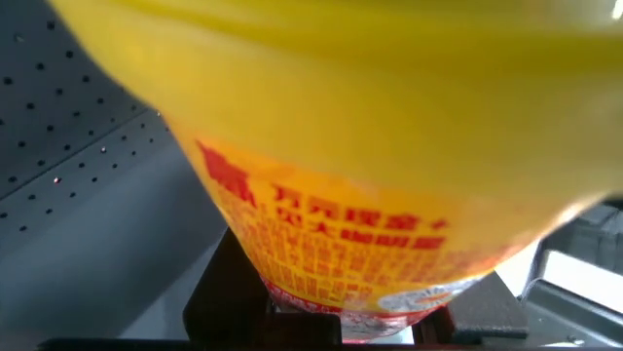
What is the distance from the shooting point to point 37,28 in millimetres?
254

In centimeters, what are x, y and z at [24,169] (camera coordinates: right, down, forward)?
(-26.2, -0.9, 28.9)

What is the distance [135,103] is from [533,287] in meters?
0.545

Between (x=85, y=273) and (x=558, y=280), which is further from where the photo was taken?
(x=558, y=280)

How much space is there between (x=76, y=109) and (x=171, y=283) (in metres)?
0.189

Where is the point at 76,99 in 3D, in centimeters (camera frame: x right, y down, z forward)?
(-22.3, -7.5, 29.9)

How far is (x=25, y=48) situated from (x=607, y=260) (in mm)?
705

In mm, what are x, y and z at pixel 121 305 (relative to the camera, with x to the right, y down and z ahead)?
(-170, 113, 282)

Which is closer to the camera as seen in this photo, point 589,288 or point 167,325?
point 167,325

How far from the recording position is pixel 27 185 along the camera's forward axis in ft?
0.960

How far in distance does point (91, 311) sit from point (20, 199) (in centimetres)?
12.4

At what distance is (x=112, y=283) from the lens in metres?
0.293

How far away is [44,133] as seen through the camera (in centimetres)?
29.0

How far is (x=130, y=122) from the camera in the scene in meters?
0.354

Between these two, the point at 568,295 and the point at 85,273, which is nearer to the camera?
the point at 85,273

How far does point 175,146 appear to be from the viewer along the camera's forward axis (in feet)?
1.330

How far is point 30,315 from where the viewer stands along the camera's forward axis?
26.8cm

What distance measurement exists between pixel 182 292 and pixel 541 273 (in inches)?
17.70

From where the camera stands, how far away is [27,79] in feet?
0.866

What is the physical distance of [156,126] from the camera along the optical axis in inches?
15.07

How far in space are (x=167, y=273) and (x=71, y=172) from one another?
0.484 ft
